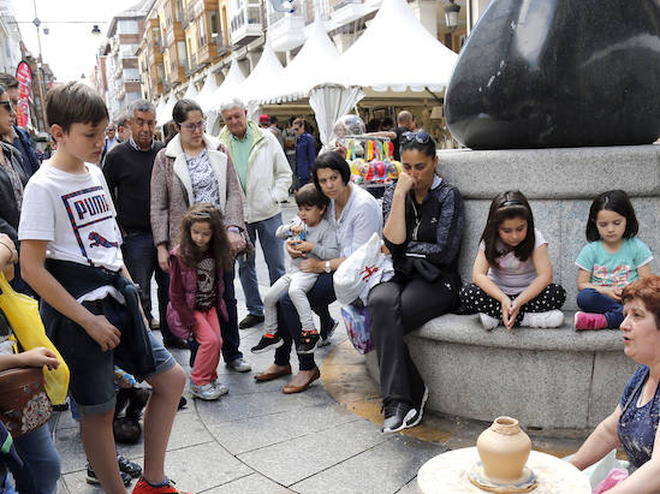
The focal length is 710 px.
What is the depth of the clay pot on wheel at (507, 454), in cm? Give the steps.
Endpoints: (504, 416), (504, 484)
Real size ≈ 25.8 cm
Size in pixels = 484 - 416 = 68 px
Distance = focal length · real size / size in pixels = 710 · 25.8 / 68 = 269.4 cm
